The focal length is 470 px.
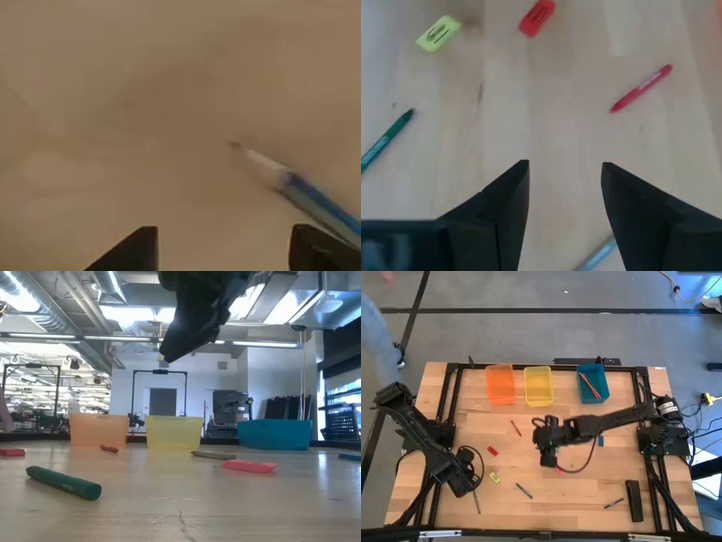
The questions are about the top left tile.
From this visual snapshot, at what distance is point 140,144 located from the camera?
0.141m

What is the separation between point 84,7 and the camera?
0.429ft

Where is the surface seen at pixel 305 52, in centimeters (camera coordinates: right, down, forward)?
(3.4, -2.3, 13.1)

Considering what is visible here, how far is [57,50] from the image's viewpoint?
134mm

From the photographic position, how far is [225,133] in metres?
0.138

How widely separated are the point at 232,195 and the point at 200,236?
17 mm

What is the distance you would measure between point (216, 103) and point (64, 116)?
0.045 m

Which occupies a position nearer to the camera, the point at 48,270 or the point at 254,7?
the point at 254,7

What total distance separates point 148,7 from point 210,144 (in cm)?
4.2

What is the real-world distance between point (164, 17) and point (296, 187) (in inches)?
2.48

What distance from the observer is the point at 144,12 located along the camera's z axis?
0.130 m

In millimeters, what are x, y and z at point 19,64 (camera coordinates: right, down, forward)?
(-46, -20, 136)

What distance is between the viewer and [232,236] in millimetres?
147

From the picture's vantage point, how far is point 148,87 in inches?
5.35

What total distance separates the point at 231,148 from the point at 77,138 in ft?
0.151

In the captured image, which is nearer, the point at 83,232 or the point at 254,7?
the point at 254,7

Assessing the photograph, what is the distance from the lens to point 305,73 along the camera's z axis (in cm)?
13.2

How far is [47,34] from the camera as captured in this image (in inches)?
5.25

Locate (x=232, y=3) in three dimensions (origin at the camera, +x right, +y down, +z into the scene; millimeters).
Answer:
(14, -35, 129)
